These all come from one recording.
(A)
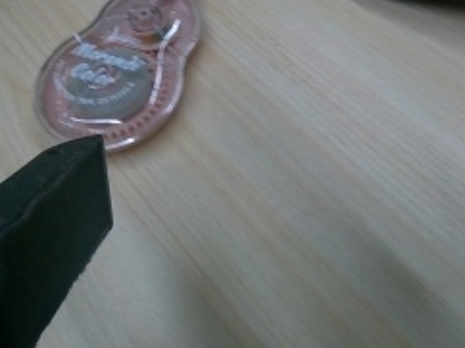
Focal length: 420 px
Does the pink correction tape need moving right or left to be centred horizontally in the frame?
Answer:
Right
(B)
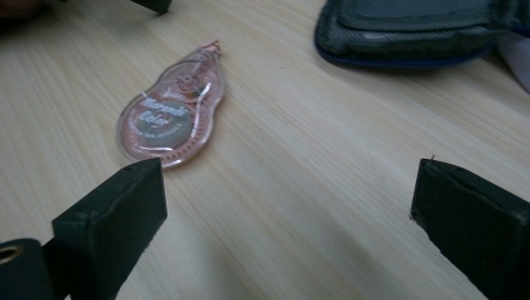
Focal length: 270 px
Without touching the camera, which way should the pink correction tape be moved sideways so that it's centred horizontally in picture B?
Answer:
Right
